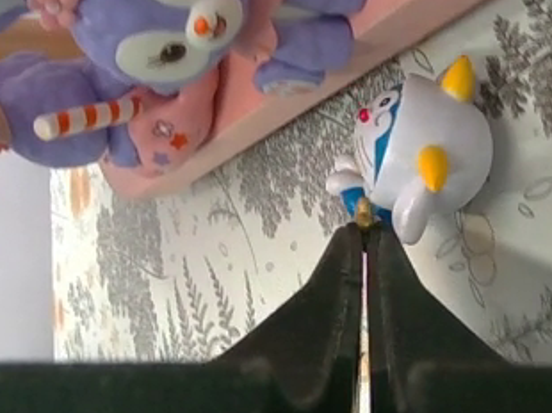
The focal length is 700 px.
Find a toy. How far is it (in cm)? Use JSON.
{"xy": [421, 139], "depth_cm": 13.3}
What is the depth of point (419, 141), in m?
0.133
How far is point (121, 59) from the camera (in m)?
0.121
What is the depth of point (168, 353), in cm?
35.3
